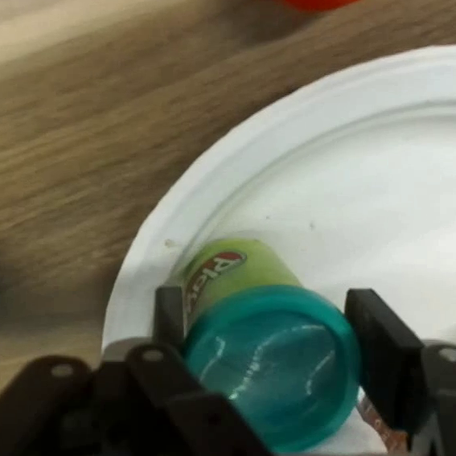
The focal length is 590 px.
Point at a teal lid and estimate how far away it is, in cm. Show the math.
Pixel: (273, 351)
Opposite edges: (221, 301), (346, 418)
Size in the image = √((346 - 221)² + (418 - 301)²) = 171 px
True size ≈ 4.6 cm
Distance from the camera = focal length · true size / size in the image = 590 · 4.6 / 171 = 15.9 cm
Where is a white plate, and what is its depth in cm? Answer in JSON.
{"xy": [451, 174], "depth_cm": 20.7}
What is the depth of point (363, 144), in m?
0.195
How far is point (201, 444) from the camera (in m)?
0.090
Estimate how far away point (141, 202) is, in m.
0.203
